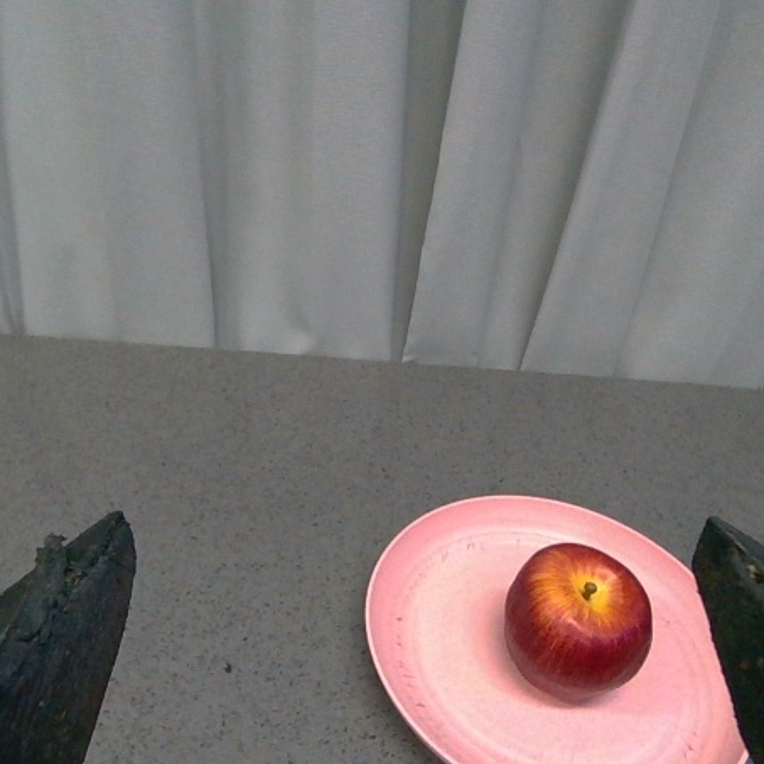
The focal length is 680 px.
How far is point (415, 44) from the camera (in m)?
0.57
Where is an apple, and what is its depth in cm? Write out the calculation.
Location: (577, 607)
Edges: (578, 543), (578, 700)
Size in pixels = 700 − 543 = 157 px
Real size ≈ 8.5 cm
Distance from the camera = focal length × real size ÷ size in pixels = 680 × 8.5 ÷ 157 = 36.8 cm
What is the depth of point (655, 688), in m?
0.40
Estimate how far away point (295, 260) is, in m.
0.67
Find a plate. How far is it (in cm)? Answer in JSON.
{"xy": [656, 746], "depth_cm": 36.6}
